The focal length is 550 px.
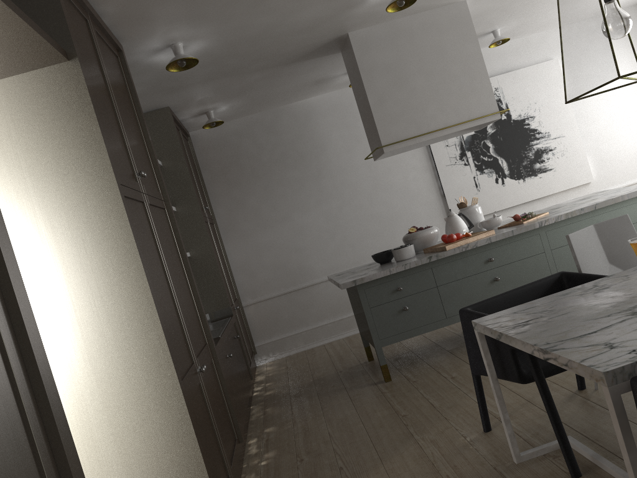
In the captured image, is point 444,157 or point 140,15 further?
point 444,157

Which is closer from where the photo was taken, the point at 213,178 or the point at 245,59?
the point at 245,59

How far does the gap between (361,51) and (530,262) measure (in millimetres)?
1885

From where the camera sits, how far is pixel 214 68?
382 centimetres

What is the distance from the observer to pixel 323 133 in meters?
5.50

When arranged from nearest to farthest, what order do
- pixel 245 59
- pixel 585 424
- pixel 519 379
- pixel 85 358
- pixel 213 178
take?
pixel 85 358 < pixel 519 379 < pixel 585 424 < pixel 245 59 < pixel 213 178

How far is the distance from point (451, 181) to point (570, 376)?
9.90 feet

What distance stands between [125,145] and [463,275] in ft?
7.57

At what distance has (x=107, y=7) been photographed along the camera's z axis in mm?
2563

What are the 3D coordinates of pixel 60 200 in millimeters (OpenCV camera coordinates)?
(-918, -136, 1959)

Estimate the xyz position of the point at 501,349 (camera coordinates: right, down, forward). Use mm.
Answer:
(712, 429, 2144)

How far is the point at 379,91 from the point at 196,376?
2.44m

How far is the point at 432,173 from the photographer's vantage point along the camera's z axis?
18.3ft

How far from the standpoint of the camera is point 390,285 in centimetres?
365

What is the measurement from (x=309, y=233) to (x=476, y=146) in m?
1.90

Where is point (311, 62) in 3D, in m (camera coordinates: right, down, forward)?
(-0.05, -1.39, 4.35)

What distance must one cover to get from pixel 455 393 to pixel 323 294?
2522 millimetres

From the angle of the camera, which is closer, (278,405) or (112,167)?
(112,167)

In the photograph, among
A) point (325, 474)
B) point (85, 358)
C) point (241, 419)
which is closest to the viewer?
point (85, 358)

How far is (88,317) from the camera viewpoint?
196 centimetres

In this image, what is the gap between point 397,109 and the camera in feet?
12.9

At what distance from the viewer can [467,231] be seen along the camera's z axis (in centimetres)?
404

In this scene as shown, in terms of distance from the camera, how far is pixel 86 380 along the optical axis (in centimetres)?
196
